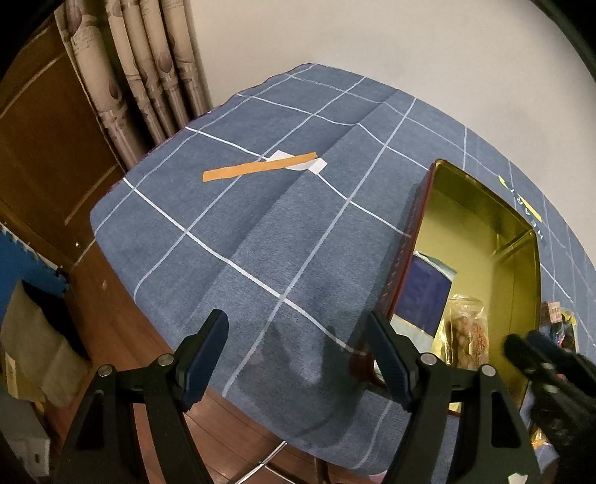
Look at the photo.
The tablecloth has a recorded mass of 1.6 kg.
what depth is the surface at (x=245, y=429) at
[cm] 56.1 centimetres.
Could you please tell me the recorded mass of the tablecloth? The tablecloth's recorded mass is 1.6 kg.
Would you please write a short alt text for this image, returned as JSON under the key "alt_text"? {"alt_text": "Robot gripper over a table with a blue checked cloth, an open gold-lined tin and an orange strip"}
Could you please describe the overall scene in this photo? A table covered with a blue cloth with a white grid pattern stands near a pale wall, with curtains and a reddish-brown floor off to the left. An open tin with a gold-coloured inside holds a few packaged items, and a flat orange strip lies on the cloth with something white. Black gripper fingers reach in from the bottom of the view.
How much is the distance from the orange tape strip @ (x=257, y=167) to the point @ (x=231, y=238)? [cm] 9.7 centimetres.
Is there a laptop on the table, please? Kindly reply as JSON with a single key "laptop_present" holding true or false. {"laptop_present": false}
